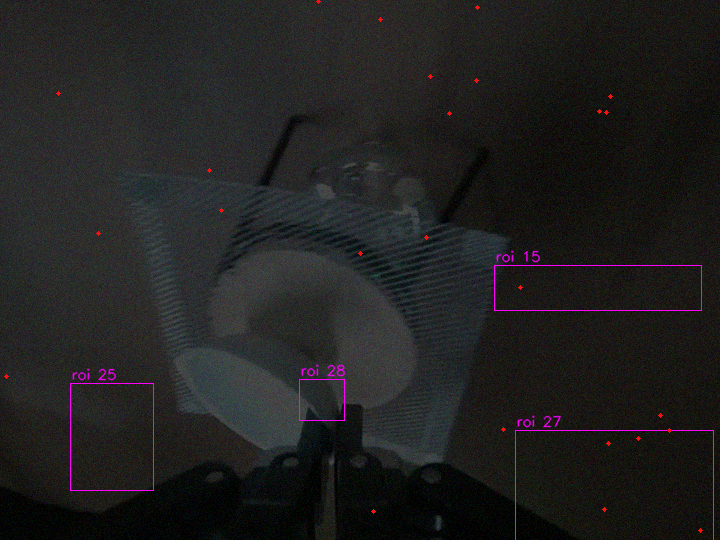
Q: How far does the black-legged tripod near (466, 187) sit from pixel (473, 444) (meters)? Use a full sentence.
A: The straight-line distance between pixel (473, 444) and the black-legged tripod near (466, 187) is 0.266 meters.
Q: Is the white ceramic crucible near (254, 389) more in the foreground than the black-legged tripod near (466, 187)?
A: Yes
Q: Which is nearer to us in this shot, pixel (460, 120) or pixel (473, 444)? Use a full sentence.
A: The nearer to the camera, of pixel (460, 120) and pixel (473, 444), is pixel (460, 120).
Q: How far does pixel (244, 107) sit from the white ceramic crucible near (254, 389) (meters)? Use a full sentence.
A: A straight line from the white ceramic crucible near (254, 389) to pixel (244, 107) would be 0.175 meters long.
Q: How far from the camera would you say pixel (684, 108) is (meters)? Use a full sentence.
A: The z-distance from the camera to pixel (684, 108) is 0.206 meters.
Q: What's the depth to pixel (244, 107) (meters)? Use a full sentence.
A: The distance between the lens and pixel (244, 107) is 0.258 meters.
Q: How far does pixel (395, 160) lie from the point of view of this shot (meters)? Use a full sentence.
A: Seen from the camera, pixel (395, 160) lies at a depth of 0.250 meters.
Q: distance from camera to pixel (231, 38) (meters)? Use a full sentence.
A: The depth at pixel (231, 38) is 0.237 meters.
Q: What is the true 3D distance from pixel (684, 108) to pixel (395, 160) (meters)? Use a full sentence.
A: The vector from pixel (684, 108) to pixel (395, 160) has a length of 0.142 meters.
